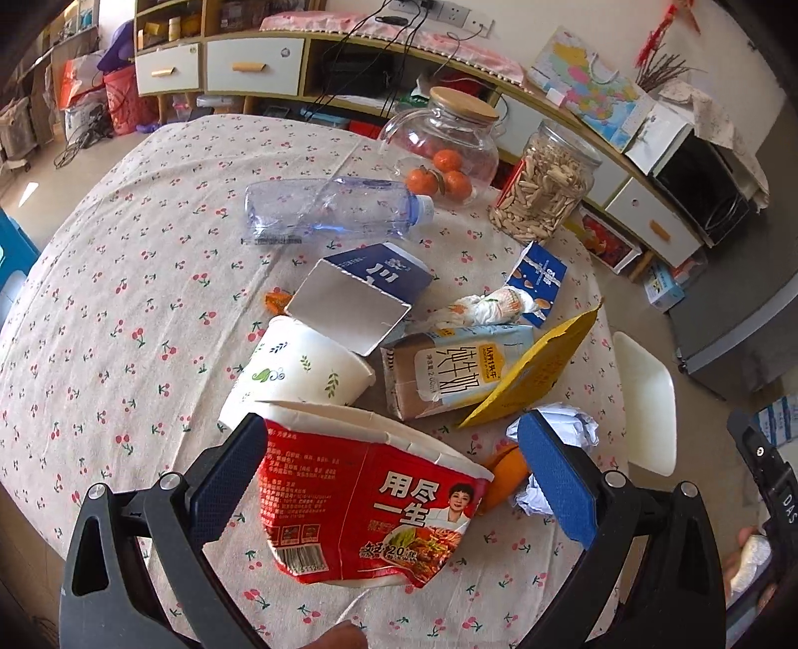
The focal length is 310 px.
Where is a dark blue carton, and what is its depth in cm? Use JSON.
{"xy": [369, 290], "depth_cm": 16.2}
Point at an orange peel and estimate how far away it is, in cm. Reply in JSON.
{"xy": [504, 480], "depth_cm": 19.0}
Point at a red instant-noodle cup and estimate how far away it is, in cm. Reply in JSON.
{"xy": [369, 504], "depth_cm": 14.6}
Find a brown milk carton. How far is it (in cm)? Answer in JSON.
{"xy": [454, 370], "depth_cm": 20.6}
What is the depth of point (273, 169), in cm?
31.4
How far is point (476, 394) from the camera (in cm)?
20.9
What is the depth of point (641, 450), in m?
0.42
